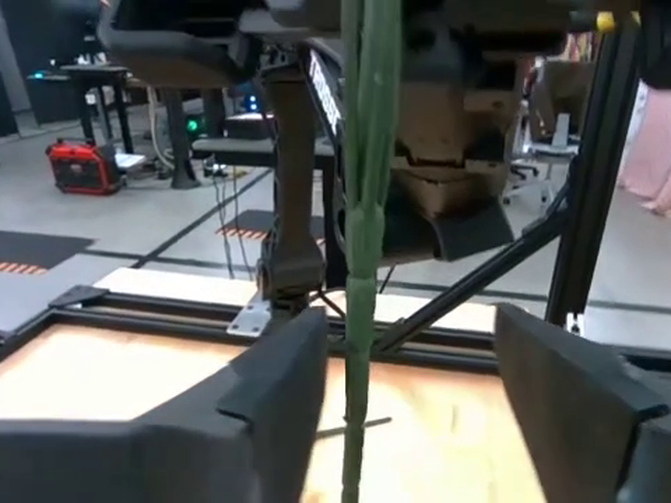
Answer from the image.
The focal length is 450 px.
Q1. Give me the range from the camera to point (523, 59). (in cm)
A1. 12.3 cm

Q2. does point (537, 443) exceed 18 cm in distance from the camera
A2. No

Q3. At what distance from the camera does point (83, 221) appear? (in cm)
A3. 358.4 cm

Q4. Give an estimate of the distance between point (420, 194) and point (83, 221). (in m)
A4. 3.910 m

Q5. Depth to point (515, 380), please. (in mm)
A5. 94 mm

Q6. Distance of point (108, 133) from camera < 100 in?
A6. No

